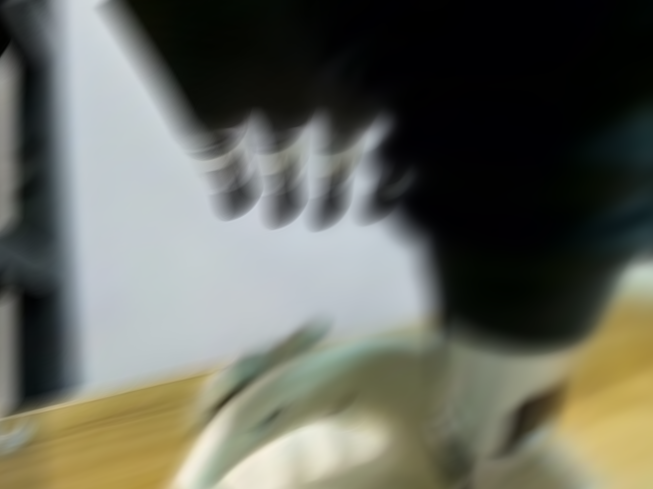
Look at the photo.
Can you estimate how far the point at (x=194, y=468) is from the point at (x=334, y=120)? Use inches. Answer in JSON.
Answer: {"answer_in": 4.8}
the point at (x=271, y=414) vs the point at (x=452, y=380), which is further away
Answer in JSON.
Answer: {"answer": "point at (x=271, y=414)"}
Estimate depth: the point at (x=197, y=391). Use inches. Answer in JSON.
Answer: {"answer_in": 5.5}
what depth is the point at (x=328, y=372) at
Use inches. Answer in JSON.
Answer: {"answer_in": 5.0}
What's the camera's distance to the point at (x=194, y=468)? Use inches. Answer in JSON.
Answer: {"answer_in": 4.4}
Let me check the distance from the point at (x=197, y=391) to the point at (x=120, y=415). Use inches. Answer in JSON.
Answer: {"answer_in": 1.2}
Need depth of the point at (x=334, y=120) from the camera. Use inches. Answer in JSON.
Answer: {"answer_in": 3.2}
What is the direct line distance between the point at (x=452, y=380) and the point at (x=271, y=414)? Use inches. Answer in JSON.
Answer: {"answer_in": 3.0}
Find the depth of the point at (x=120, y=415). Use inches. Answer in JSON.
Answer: {"answer_in": 5.2}
